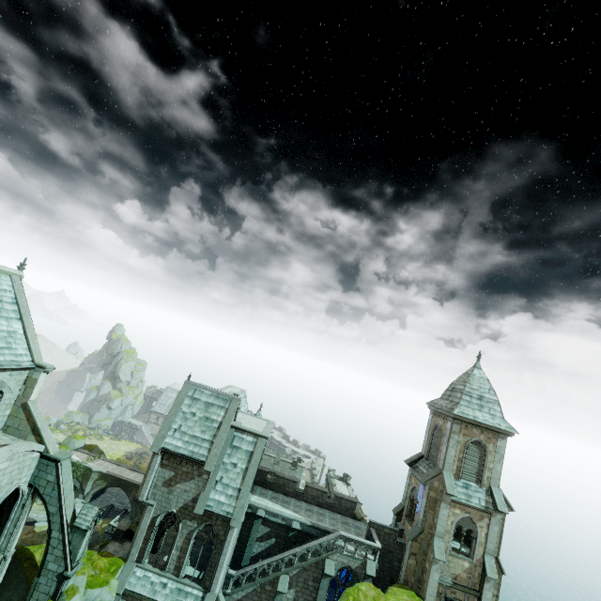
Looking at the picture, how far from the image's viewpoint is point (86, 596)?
66.6ft

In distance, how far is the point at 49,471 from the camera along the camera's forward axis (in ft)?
66.2

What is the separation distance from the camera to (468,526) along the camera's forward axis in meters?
24.7

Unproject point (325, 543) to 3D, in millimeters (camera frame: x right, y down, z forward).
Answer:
(2039, 19892, 24625)

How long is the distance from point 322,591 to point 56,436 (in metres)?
67.7

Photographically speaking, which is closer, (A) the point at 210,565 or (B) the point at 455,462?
(A) the point at 210,565

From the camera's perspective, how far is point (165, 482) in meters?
25.1

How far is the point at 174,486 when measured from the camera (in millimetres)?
24984

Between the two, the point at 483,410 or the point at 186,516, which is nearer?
the point at 186,516

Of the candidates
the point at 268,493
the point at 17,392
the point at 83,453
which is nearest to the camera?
the point at 17,392

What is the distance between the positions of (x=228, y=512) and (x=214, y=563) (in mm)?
3958

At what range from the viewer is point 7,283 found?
22.3m

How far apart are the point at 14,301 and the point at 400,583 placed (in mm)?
37388

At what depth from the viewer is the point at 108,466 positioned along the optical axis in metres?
50.3

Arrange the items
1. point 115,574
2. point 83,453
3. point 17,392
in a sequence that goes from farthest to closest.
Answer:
point 83,453 > point 115,574 > point 17,392

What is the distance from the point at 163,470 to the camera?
993 inches

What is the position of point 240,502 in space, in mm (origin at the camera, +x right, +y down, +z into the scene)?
(-4911, 16668, 24750)

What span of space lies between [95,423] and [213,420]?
2691 inches

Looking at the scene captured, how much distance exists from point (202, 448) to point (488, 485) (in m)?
24.7

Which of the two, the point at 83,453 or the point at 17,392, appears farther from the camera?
the point at 83,453

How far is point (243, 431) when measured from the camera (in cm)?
2786

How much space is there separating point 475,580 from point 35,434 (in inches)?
1373

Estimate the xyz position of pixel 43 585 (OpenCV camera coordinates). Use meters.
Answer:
(-16.19, 17.96, 18.94)
